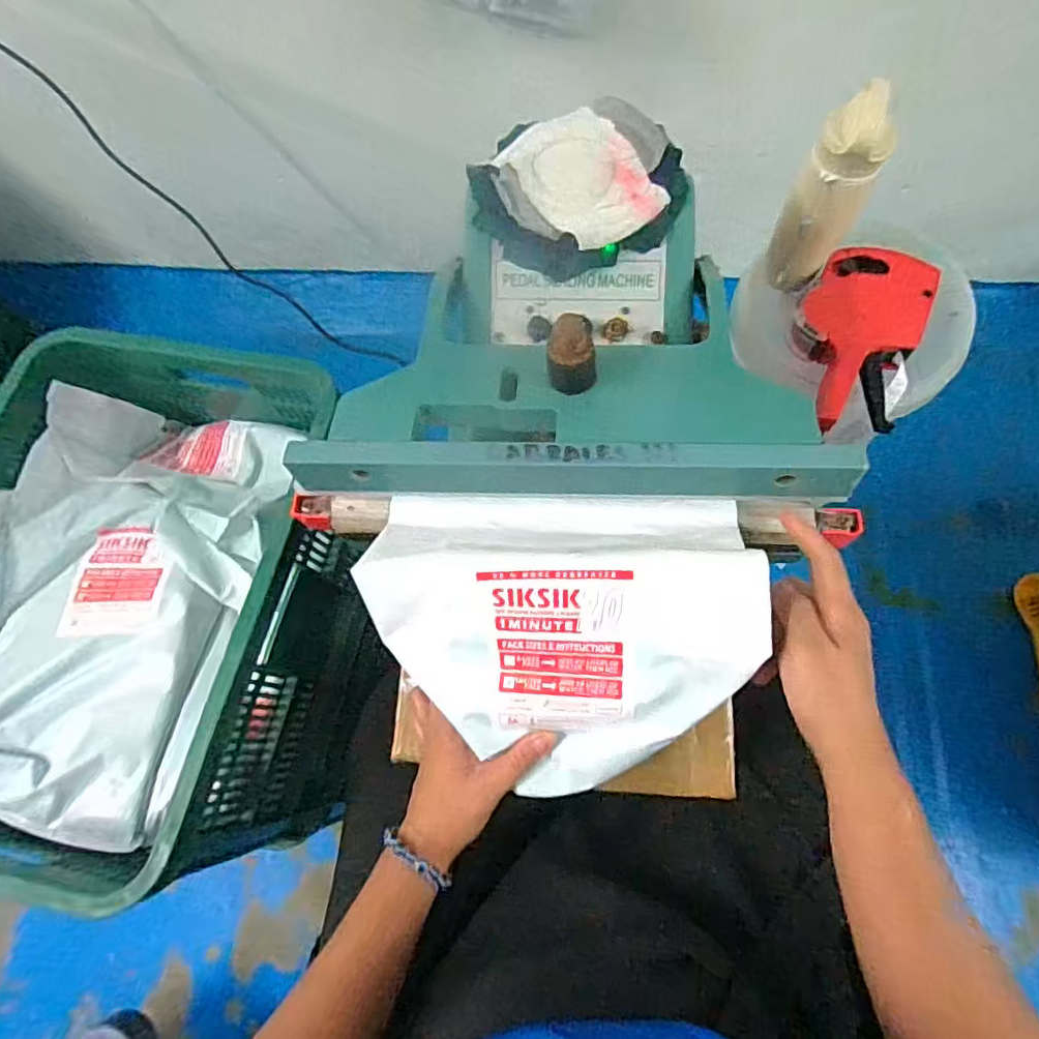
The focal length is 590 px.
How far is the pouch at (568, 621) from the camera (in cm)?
39.3
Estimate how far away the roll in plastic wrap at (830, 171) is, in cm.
57.7
